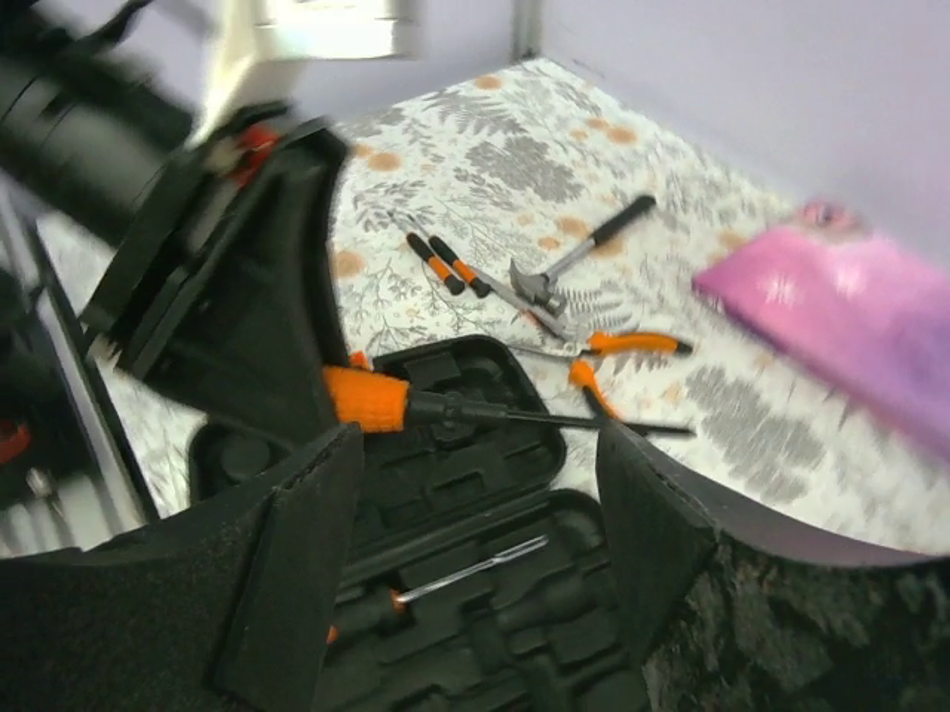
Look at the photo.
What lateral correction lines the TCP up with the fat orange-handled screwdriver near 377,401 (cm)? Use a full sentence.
The lateral move that lines the hand up with the fat orange-handled screwdriver near 377,401 is 4.1 centimetres to the left.
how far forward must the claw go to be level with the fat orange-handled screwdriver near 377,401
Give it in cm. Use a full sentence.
The forward distance from the fingertips along the gripper's axis to the fat orange-handled screwdriver near 377,401 is 5.7 centimetres.
